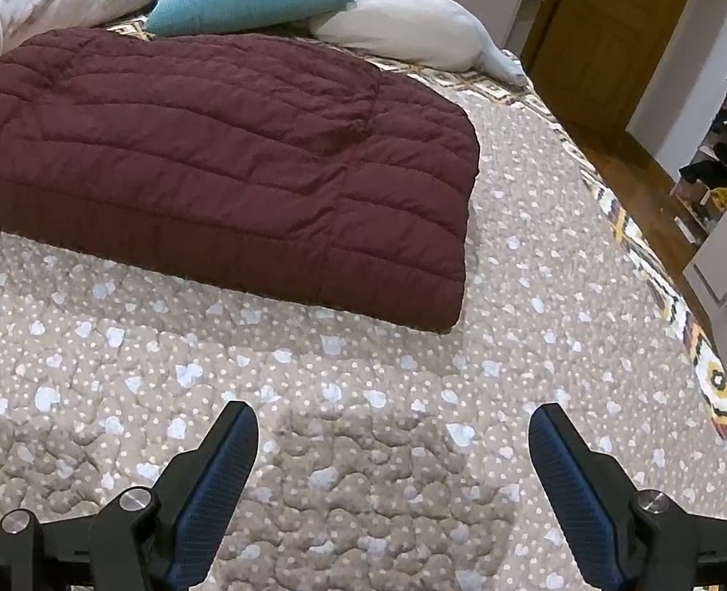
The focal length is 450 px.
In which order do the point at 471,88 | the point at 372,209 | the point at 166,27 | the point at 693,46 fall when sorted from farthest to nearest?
the point at 693,46 → the point at 471,88 → the point at 166,27 → the point at 372,209

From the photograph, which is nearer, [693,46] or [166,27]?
[166,27]

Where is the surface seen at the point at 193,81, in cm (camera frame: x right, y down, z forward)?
(-14.3, -17.5, 32.6)

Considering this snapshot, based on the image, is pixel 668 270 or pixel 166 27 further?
pixel 668 270

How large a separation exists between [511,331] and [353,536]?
7.97 inches

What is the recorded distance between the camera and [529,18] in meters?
2.190

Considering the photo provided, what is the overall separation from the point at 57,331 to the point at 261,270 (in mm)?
149

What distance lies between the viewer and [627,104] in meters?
2.607

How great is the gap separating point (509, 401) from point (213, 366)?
0.195 meters

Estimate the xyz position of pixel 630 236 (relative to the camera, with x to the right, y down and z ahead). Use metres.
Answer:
(0.364, -0.081, 0.538)

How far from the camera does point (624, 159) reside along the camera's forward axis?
2577 millimetres

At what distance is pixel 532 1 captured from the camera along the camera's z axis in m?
2.090

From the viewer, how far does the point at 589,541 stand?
2.82 inches

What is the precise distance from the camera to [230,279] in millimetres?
299

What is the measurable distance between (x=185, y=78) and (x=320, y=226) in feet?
0.617

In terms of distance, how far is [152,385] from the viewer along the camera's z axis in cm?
24.3

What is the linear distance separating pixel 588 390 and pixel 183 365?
0.291 meters

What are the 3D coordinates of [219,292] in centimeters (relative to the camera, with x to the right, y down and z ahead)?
(-10.2, -0.2, 30.9)

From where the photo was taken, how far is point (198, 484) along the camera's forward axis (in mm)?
81

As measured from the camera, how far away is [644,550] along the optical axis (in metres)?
0.060

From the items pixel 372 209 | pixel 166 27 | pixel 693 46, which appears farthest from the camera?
pixel 693 46

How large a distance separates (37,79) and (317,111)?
0.943 ft

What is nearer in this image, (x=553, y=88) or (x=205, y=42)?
(x=205, y=42)
